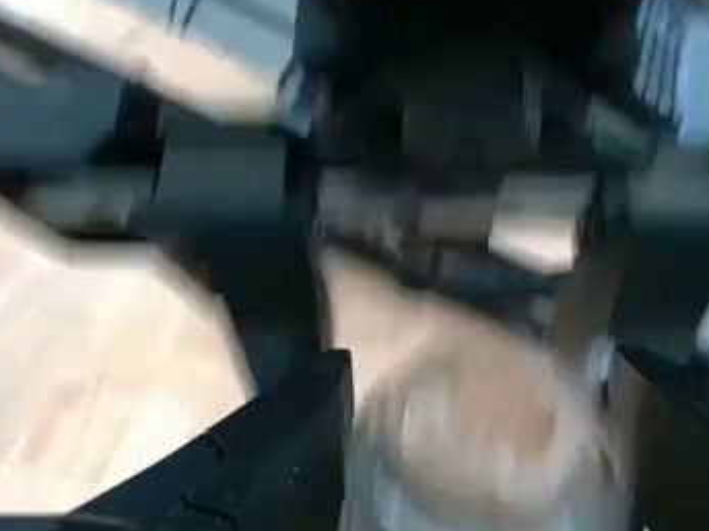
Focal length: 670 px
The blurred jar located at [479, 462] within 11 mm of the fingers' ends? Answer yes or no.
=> no
